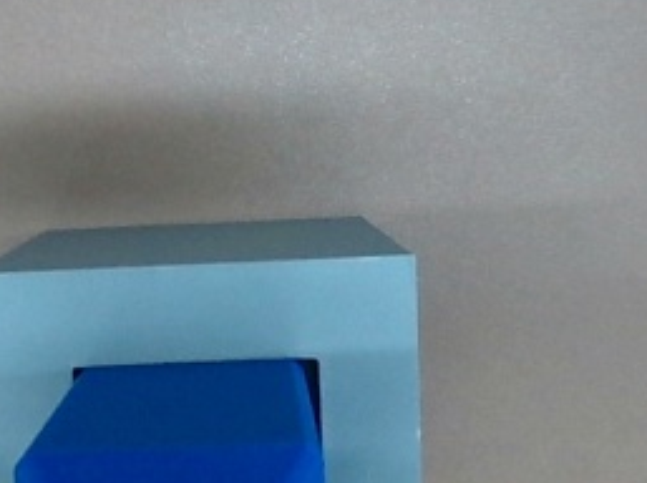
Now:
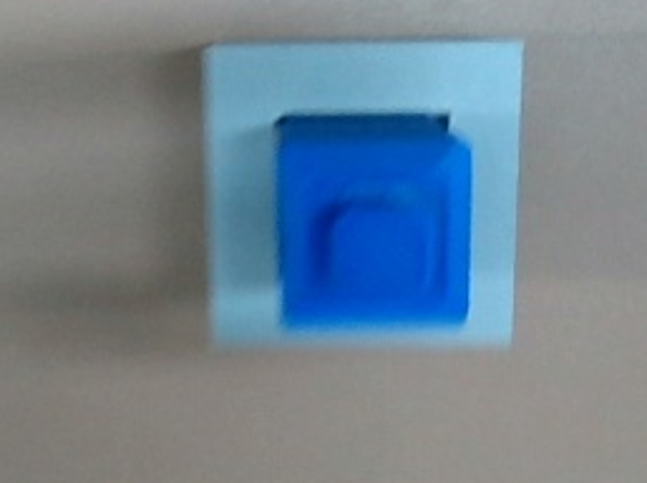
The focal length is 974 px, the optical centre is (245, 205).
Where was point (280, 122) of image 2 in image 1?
[74, 372]
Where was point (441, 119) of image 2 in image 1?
[307, 363]
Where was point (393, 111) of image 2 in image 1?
[237, 358]
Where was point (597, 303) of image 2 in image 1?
out of view
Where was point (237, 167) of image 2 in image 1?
[19, 441]
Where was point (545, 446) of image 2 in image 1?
out of view
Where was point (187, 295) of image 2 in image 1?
out of view
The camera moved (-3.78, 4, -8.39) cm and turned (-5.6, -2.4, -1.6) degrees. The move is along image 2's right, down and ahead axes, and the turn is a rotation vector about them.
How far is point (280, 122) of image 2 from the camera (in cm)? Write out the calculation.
In image 1: (74, 372)
Lens distortion: small
Corrected for the turn = (74, 372) rotated by (5.6, 2.4, 1.6) degrees = (114, 270)
Disparity in x = 114 − 280 = -166 px
Pixels from centre = 114 − 245 = -131 px
Depth = (focal length × move right − pixels from centre × move ahead) ÷ disparity = (974 × (-3.78) − (-131) × (-8.39)) ÷ (-166) = (-3681.72 − 1099.09) ÷ (-166) = -4780.81 ÷ (-166) = 28.8 cm
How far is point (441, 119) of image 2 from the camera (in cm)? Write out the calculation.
In image 1: (307, 363)
Lens distortion: small
Corrected for the turn = (307, 363) rotated by (5.6, 2.4, 1.6) degrees = (344, 269)
Disparity in y = 269 − 119 = 150 px
Pixels from centre = 269 − 205 = 64 px
Depth = (focal length × move down − pixels from centre × move ahead) ÷ disparity = (974 × 4 − 64 × (-8.39)) ÷ 150 = (3896 − (-536.96)) ÷ 150 = 4432.96 ÷ 150 = 29.6 cm
